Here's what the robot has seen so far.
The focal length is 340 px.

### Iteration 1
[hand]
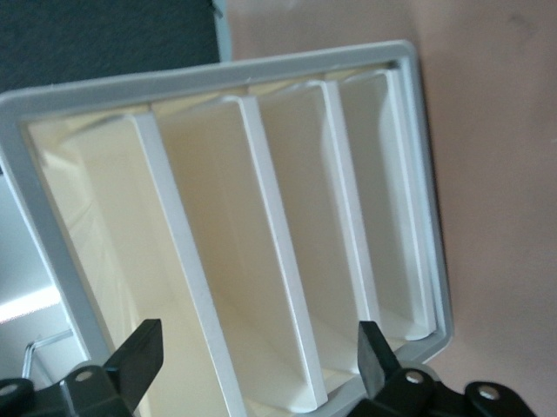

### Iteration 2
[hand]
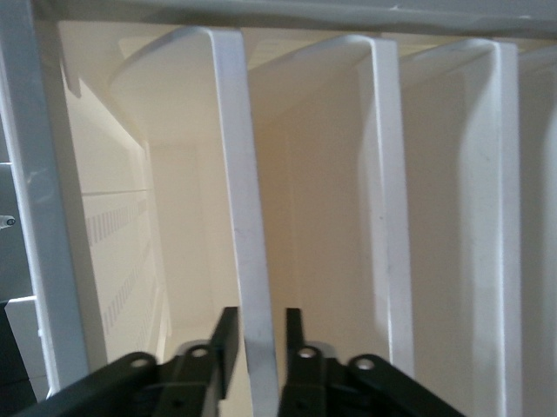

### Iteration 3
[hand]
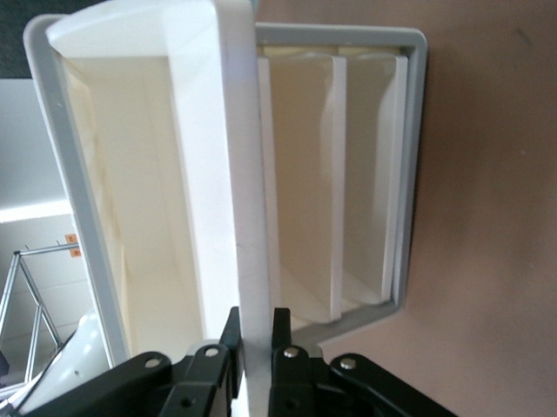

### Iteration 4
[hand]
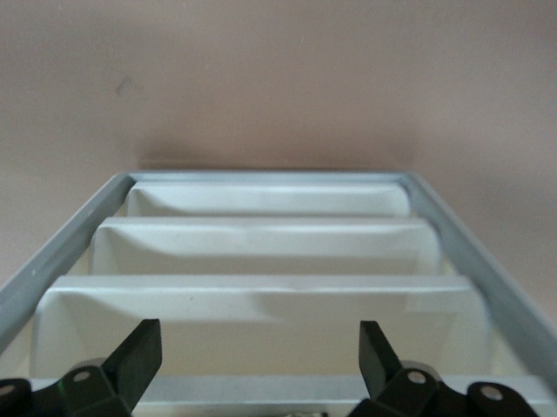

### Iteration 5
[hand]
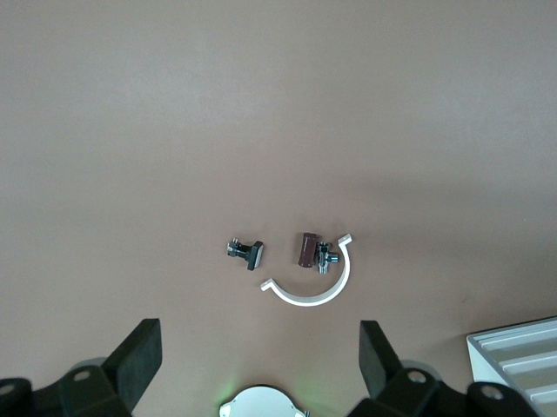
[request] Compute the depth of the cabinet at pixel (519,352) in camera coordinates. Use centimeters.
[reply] 63.1 cm
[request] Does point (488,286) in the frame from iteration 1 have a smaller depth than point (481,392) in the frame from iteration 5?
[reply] nope
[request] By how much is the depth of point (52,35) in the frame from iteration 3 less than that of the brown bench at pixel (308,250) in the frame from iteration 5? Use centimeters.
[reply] 45.0 cm
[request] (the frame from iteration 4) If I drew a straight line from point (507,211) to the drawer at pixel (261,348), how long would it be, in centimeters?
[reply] 29.6 cm
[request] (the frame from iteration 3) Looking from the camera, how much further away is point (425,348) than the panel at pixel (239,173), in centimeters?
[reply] 24.0 cm
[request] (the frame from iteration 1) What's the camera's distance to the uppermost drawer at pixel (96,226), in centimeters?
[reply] 22.3 cm
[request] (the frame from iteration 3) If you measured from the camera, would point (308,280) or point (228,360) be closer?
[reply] point (228,360)
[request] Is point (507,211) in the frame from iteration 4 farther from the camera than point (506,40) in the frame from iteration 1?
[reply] yep
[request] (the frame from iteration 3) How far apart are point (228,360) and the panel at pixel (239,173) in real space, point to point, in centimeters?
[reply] 6.4 cm
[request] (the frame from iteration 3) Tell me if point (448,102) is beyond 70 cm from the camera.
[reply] nope
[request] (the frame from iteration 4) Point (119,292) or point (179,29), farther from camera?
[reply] point (179,29)
